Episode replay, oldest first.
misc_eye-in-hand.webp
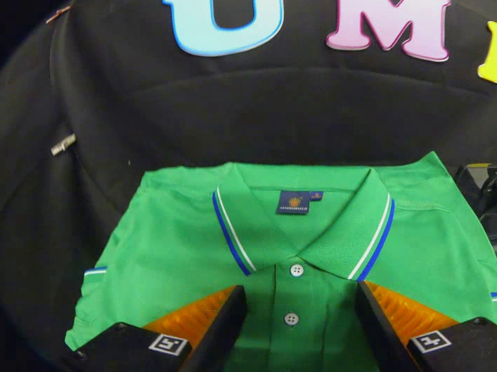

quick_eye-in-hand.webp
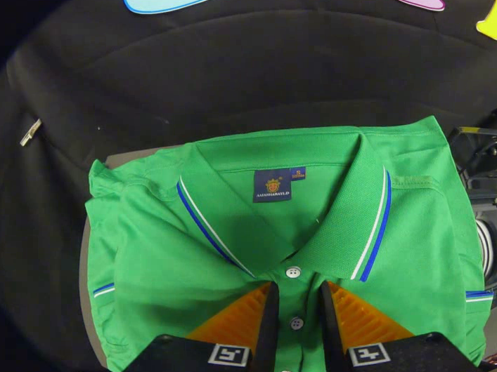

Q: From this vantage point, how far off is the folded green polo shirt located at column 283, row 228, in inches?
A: 6.7 in
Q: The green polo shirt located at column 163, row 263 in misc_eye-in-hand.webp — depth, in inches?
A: 7.3 in
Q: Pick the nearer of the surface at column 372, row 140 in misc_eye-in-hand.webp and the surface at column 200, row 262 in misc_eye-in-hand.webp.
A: The surface at column 200, row 262 in misc_eye-in-hand.webp
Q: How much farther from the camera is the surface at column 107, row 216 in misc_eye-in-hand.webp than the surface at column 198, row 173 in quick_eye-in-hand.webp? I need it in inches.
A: 24.9 in
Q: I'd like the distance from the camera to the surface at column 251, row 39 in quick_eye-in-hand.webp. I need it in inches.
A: 18.0 in
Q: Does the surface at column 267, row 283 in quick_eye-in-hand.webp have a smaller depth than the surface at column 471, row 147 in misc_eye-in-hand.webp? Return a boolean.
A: True
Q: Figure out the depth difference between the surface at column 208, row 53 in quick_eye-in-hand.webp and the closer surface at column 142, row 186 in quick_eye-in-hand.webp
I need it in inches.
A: 10.8 in
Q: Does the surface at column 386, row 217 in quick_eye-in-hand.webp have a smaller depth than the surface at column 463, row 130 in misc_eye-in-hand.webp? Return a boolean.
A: True
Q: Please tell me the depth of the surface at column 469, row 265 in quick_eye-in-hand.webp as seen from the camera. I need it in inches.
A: 4.4 in
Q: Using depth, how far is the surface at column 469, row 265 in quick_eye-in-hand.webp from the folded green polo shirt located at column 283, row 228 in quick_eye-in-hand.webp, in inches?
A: 6.6 in
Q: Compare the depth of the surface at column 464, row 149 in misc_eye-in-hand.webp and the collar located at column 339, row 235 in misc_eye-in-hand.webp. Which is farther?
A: The surface at column 464, row 149 in misc_eye-in-hand.webp
